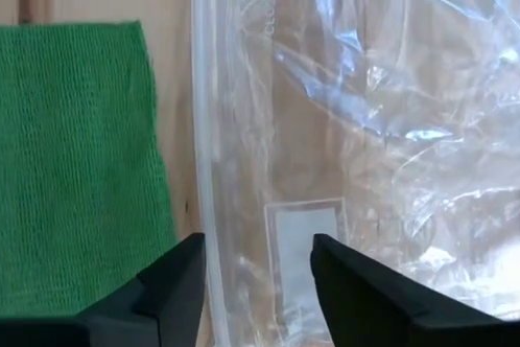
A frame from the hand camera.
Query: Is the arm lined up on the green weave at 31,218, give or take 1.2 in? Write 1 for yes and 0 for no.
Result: 0
